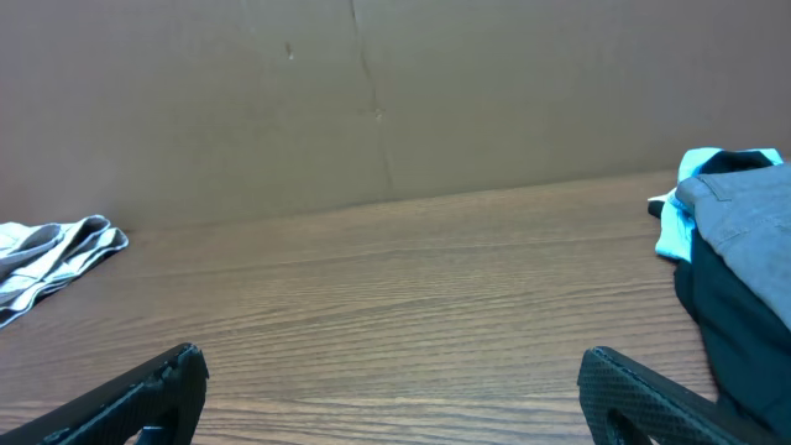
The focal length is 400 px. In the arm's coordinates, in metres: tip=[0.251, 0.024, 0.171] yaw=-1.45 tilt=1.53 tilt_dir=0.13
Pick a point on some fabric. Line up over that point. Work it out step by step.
Fabric: at (745, 333)
Where the gripper would land: below the picture
Gap right in the picture ≈ 0.215 m
Gap up in the picture ≈ 0.138 m
Picture right, in the arm's axes = (cos(yaw), sin(yaw)) = (cos(-1.45), sin(-1.45)) = (0.121, -0.993)
Picture up, in the arm's axes = (-sin(yaw), cos(yaw)) = (0.993, 0.121)
Move = gap right × picture right + gap up × picture up = 0.215 × (0.121, -0.993) + 0.138 × (0.993, 0.121) = (0.163, -0.197) m
New position = tip + move = (0.251, 0.024) + (0.163, -0.197) = (0.414, -0.173) m
Length of the move = √(0.163² + (-0.197)²) = 0.256 m
Already lined up (within 0.02 m)? 0.256 ≥ 0.02, so no
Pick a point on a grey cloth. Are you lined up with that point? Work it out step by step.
Grey cloth: at (737, 203)
Where the gripper would land: below the picture
Gap right in the picture ≈ 0.303 m
Gap up in the picture ≈ 0.271 m
Picture right, in the arm's axes = (cos(yaw), sin(yaw)) = (cos(-1.45), sin(-1.45)) = (0.121, -0.993)
Picture up, in the arm's axes = (-sin(yaw), cos(yaw)) = (0.993, 0.121)
Move = gap right × picture right + gap up × picture up = 0.303 × (0.121, -0.993) + 0.271 × (0.993, 0.121) = (0.306, -0.268) m
New position = tip + move = (0.251, 0.024) + (0.306, -0.268) = (0.557, -0.244) m
Length of the move = √(0.306² + (-0.268)²) = 0.407 m
Lined up (within 0.02 m)? 0.407 ≥ 0.02, so no
